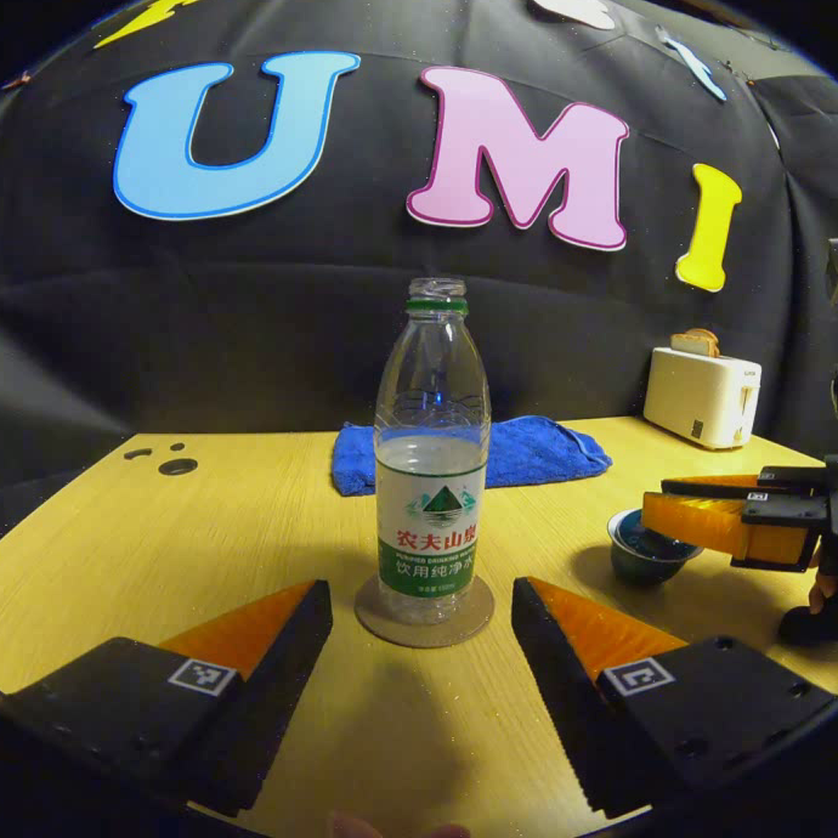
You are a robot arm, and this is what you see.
Tell me how wide the bottle is. Give it in m. Answer: About 0.055 meters
Measure how far the bottle at (x=430, y=451) and the cup at (x=644, y=550) are from each other. Give it in m. Answer: About 0.180 meters
Compute the norm of the vector from the round coaster at (x=424, y=634) to the counter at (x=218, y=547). Give it in m. Answer: About 0.190 meters
